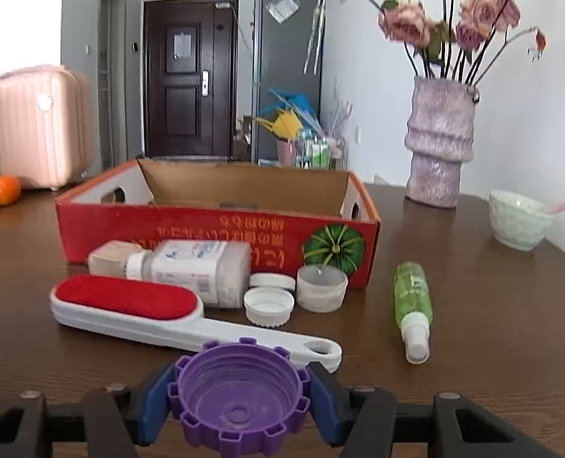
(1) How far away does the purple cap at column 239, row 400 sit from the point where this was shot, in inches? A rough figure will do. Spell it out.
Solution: Five inches
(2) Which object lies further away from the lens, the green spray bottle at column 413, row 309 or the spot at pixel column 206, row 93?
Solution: The spot at pixel column 206, row 93
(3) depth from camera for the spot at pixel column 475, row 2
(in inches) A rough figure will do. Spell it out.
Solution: Nineteen inches
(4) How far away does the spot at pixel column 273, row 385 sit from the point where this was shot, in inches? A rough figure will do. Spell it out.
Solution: Five inches
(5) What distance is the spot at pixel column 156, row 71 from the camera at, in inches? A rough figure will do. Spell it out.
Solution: One hundred seventy-eight inches
